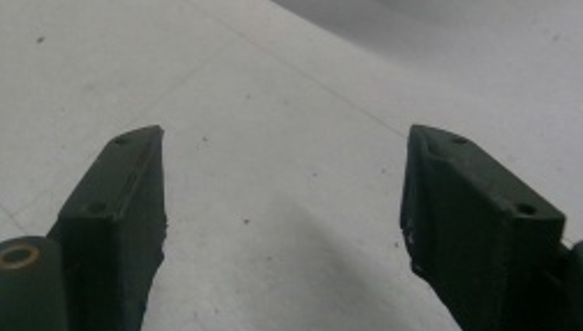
[request] Please tell me the depth of the point at 362,70 as seen from the camera. A rough figure will do. Spell it out.
[reply] one hundred sixty-six millimetres
[request] Of the point at 160,304 and the point at 93,15, which one is farther from the camera?
[reply] the point at 93,15
[request] ok so the point at 341,91 and the point at 419,237, which one is further away from the camera in this shot
[reply] the point at 341,91
[request] is the camera less than 100 millimetres away from the point at 375,105
[reply] no
[request] At what distance from the camera does the point at 65,12 appear? A rough figure will do. Spell it out.
[reply] one hundred seventy-one millimetres
[request] What is the true 3D distance from the point at 362,70 to the point at 160,304? A rough figure will do. Spell it out.
[reply] ninety-six millimetres
